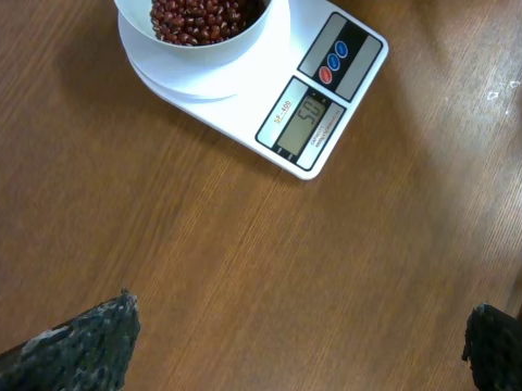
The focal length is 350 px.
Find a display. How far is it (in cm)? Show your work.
Pixel: (301, 125)
Edges: (286, 150), (316, 101)
Apparent size = √((316 − 286)² + (150 − 101)²) = 57 px
Actual size ≈ 5.1 cm
Depth = focal length × actual size ÷ apparent size = 350 × 5.1 ÷ 57 = 31.3 cm
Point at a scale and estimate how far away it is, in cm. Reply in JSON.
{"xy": [280, 98], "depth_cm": 30.5}
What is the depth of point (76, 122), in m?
0.316
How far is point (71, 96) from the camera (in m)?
0.319
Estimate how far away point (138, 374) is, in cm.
28.8
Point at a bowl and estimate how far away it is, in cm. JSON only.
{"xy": [216, 53], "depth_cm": 25.9}
